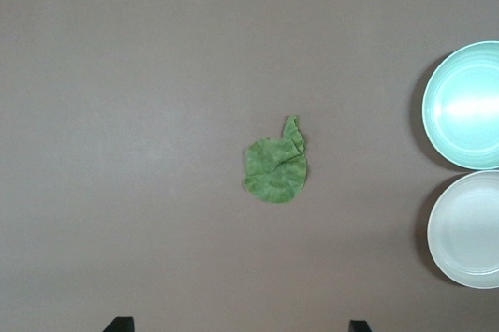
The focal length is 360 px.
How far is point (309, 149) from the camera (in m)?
0.61
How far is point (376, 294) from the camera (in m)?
0.63
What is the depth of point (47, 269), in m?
0.66
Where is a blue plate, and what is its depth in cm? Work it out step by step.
Location: (488, 93)
Edge pixels: (486, 41), (486, 168)
Apparent size = 168 - 41 = 127 px
Physical size ≈ 19.8 cm
Depth = focal length * physical size / apparent size = 360 * 19.8 / 127 = 56.1 cm
